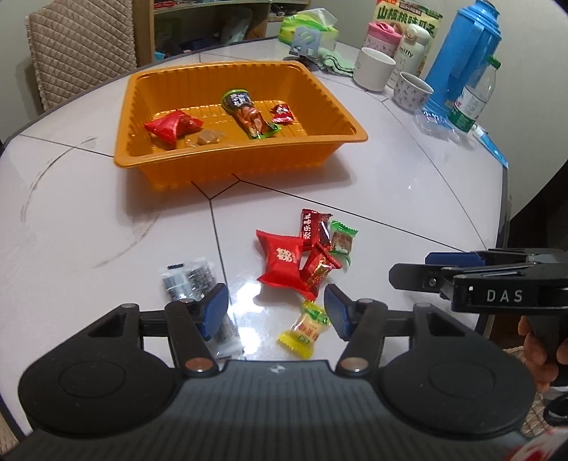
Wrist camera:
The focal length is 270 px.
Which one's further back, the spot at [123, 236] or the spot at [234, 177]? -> spot at [234, 177]
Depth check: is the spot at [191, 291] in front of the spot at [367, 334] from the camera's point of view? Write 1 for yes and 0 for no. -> 0
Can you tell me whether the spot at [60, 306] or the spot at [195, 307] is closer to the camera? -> spot at [195, 307]
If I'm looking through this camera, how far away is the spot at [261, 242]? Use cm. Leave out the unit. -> 24.8
